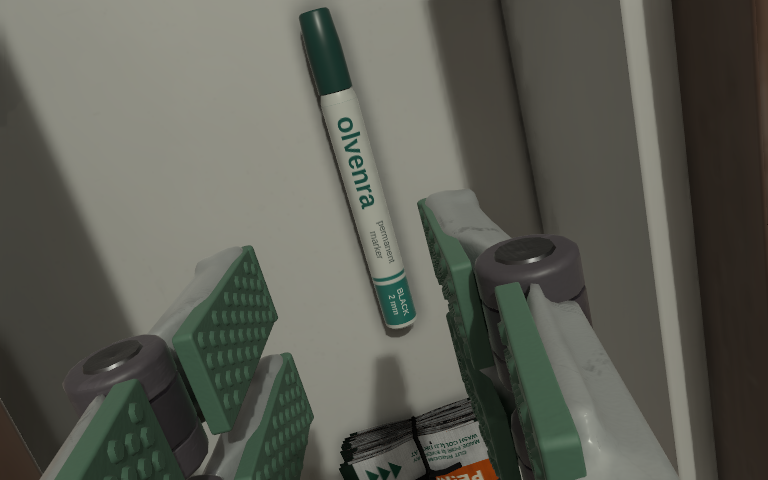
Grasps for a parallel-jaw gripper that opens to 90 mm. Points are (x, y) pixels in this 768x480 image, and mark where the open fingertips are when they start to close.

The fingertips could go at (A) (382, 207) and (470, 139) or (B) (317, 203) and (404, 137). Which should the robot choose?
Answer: B

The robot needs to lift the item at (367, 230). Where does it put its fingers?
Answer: [[322, 188], [401, 167]]

